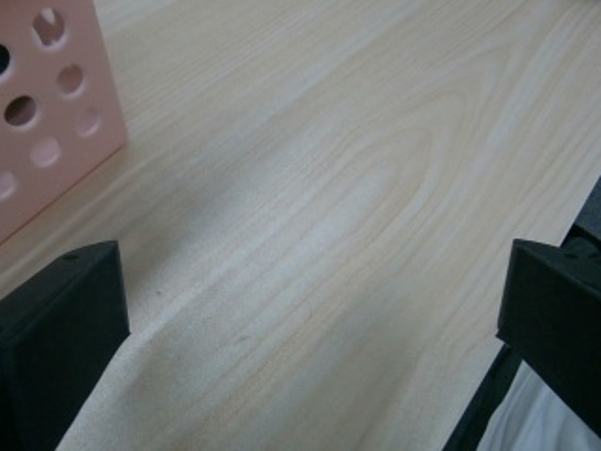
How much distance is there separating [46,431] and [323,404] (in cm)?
6.8

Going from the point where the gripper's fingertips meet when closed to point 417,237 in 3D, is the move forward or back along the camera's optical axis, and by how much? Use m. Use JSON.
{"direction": "forward", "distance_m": 0.026}

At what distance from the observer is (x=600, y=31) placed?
8.70 inches

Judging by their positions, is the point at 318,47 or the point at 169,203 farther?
the point at 318,47

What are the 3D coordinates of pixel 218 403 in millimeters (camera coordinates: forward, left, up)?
(104, 21, -46)

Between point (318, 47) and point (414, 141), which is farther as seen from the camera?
point (318, 47)

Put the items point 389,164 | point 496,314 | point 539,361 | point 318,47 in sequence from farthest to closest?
point 318,47 → point 389,164 → point 496,314 → point 539,361

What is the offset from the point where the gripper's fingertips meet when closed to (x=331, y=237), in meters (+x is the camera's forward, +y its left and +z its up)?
(0.021, -0.006, 0.002)

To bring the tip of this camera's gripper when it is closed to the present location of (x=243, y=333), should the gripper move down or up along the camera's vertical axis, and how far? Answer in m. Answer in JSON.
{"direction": "down", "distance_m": 0.024}

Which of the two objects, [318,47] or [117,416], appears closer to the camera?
[117,416]

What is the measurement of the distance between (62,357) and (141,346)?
4.6 centimetres

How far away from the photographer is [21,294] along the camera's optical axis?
0.207 feet

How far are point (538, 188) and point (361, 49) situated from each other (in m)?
0.095

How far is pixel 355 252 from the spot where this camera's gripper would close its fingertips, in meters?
0.024

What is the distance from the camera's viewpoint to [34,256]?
11.6 cm

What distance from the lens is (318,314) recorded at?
4.73 inches

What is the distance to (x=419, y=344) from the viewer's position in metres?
0.120

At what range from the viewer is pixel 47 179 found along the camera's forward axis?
0.377 feet

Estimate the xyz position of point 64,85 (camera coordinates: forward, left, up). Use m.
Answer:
(0.105, 0.063, 0.037)

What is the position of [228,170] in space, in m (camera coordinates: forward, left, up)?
(0.142, 0.026, 0.019)

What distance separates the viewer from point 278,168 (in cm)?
14.5

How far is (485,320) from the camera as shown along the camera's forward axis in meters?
0.127

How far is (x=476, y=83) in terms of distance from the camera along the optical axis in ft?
0.607

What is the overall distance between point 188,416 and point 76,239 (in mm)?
63

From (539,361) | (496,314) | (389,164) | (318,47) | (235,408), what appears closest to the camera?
(539,361)

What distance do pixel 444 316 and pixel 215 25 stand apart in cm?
15.5

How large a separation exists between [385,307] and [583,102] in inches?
5.67
